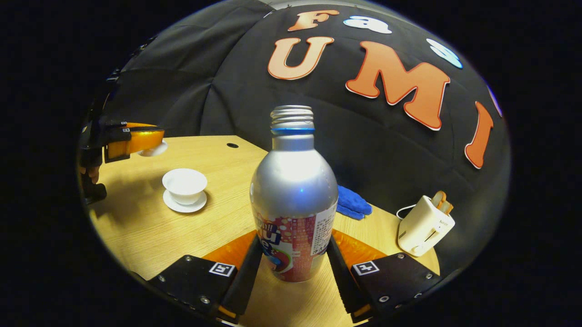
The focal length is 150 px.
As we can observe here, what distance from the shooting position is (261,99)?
1.962 ft

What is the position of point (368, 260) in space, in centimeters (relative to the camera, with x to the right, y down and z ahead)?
(5.5, 7.6, 7.3)

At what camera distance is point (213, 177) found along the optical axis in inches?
14.31

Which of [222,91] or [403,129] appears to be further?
[222,91]

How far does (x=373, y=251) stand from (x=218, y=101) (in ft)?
3.019

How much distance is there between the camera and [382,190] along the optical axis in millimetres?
476

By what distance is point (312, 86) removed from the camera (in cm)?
47.7

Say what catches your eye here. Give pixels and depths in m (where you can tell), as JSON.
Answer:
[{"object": "lid", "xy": [153, 149]}, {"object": "silver uncapped water bottle", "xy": [293, 190]}, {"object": "white toaster", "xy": [425, 225]}, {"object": "teacup", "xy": [184, 180], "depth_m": 0.240}]

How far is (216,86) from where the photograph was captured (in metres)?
0.648

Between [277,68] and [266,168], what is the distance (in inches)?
25.89

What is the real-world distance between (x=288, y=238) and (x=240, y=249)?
4.8 cm

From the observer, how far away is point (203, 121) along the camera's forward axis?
0.746m

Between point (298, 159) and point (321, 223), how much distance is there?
0.049m

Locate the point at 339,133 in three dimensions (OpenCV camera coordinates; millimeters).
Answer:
(168, -135, 491)

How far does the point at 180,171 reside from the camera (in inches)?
9.69

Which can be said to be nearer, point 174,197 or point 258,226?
point 258,226

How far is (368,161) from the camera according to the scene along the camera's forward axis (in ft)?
1.531

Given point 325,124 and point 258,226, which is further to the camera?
point 325,124
